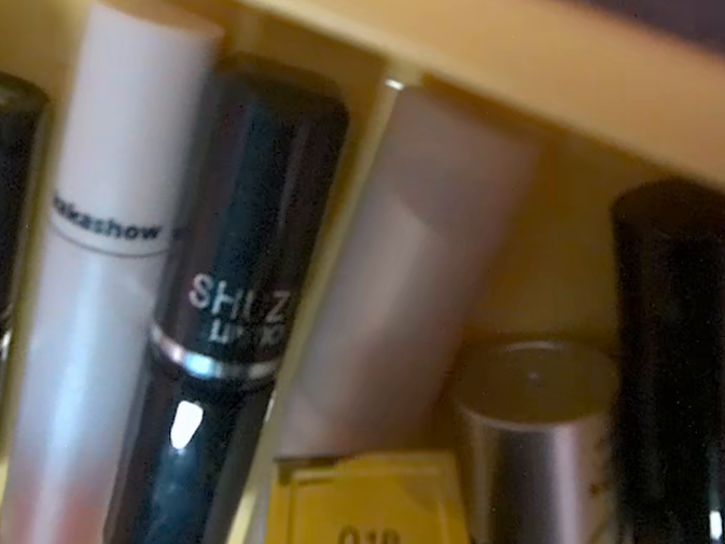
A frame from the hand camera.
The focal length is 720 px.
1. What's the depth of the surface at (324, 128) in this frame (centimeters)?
Roughly 9.3cm.
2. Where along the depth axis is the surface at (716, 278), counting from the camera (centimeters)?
That's 8.6cm.
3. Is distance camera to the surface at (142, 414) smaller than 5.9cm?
No.
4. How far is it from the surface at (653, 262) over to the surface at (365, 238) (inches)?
Straight line: 1.4in.
